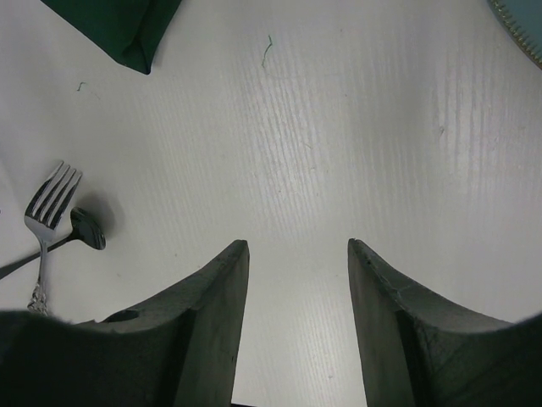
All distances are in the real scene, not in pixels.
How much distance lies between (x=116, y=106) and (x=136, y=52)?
0.06m

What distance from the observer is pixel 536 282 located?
0.21 meters

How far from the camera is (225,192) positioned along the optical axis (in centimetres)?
25.5

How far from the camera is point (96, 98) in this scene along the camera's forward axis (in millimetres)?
256

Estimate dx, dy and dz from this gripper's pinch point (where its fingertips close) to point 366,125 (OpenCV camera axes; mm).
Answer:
(43, -62, 54)

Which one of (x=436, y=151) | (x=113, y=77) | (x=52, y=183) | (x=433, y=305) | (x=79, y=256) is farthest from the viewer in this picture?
(x=79, y=256)

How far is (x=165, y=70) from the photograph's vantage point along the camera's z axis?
0.23 metres

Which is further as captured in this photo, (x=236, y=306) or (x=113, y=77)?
(x=113, y=77)

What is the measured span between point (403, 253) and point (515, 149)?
3.49 inches

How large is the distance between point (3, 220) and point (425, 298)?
0.38 meters

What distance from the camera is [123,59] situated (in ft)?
0.69

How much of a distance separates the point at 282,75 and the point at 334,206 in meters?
0.09

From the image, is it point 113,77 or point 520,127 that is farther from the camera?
point 113,77

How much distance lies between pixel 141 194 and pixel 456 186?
0.22m

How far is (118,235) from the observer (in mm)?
307

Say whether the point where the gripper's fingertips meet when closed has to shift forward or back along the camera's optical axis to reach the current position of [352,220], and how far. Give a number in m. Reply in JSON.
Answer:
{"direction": "forward", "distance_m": 0.083}

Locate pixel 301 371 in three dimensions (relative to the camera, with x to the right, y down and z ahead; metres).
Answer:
(0.026, 0.143, 0.309)

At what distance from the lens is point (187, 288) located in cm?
9.5

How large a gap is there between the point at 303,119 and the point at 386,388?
0.16m

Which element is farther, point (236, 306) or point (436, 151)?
point (436, 151)

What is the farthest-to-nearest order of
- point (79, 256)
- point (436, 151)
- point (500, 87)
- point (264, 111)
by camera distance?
1. point (79, 256)
2. point (264, 111)
3. point (436, 151)
4. point (500, 87)

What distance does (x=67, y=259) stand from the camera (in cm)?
34.3

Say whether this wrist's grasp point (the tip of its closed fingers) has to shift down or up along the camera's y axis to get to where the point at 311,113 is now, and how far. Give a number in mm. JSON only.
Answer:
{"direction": "up", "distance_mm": 70}

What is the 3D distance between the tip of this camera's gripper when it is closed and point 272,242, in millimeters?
112

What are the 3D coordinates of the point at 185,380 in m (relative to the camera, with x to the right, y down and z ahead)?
(-0.016, 0.033, 0.069)

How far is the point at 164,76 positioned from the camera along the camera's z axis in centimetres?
23.2

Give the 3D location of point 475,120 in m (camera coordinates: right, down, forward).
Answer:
(0.107, -0.043, 0.183)
